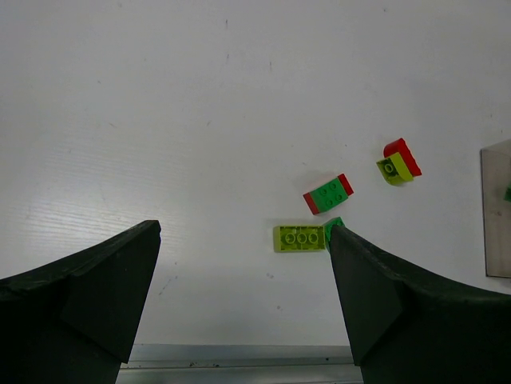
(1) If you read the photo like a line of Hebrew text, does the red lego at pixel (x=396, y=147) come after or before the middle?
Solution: Before.
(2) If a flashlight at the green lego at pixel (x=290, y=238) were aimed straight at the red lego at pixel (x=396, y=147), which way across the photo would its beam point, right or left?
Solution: Right.
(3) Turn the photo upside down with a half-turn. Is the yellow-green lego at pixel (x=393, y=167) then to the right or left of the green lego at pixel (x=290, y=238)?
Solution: Left.
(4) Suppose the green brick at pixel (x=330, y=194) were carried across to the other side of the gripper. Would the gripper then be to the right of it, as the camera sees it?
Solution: Yes.
